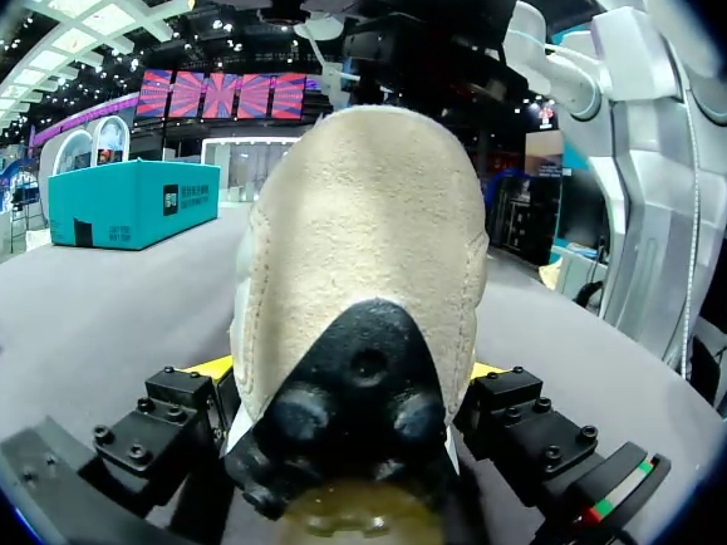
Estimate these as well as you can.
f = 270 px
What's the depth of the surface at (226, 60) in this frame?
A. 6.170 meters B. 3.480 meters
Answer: B.
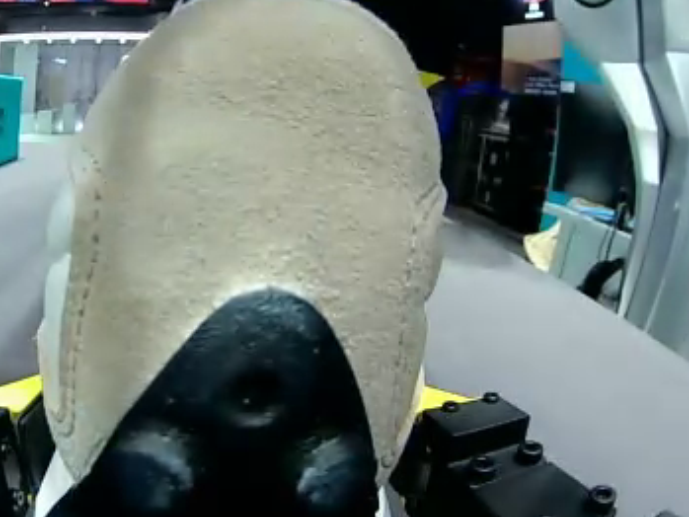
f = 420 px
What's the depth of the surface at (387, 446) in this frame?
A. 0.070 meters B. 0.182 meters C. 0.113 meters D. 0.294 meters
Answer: A.
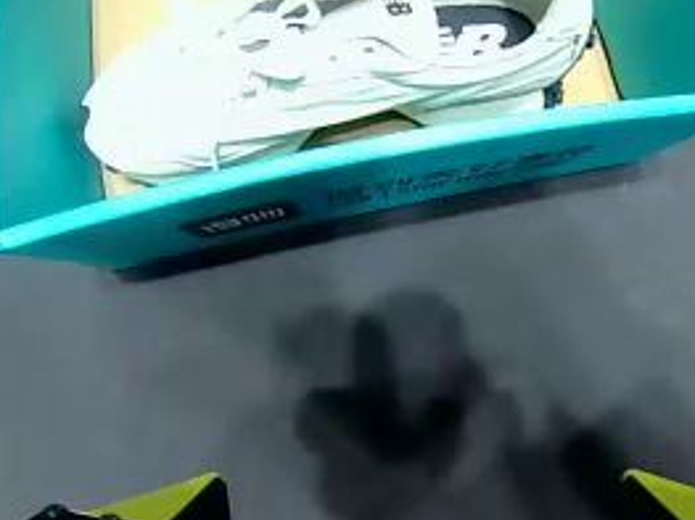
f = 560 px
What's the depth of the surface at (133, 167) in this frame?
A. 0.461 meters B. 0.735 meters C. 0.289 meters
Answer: C.
